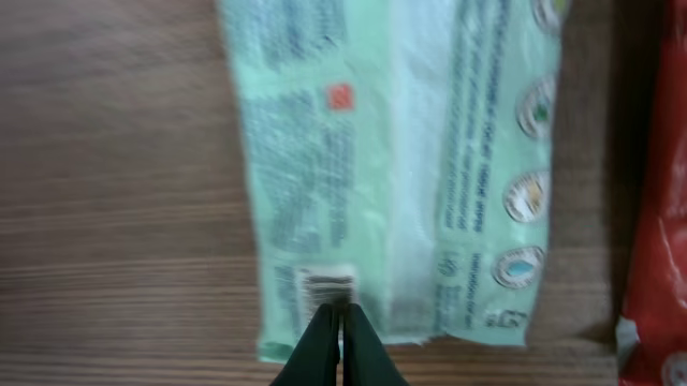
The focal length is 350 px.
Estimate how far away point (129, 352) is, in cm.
14.6
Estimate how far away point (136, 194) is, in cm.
12.1
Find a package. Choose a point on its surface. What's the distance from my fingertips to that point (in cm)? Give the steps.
Where the fingertips would meet: at (339, 319), depth ~ 9.5 cm
Package: at (397, 89), depth ~ 9.5 cm
Ahead = object depth - fingertip depth = 9.5 - 9.5 = 0.0 cm
Right of the fingertips ~ 1.6 cm
Down from the fingertips ~ -6.3 cm
Total distance = sqrt(ahead**2 + right**2 + down**2) = sqrt(0.0**2 + 1.6**2 + (-6.3)**2) = 6.5 cm
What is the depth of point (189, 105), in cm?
10.9
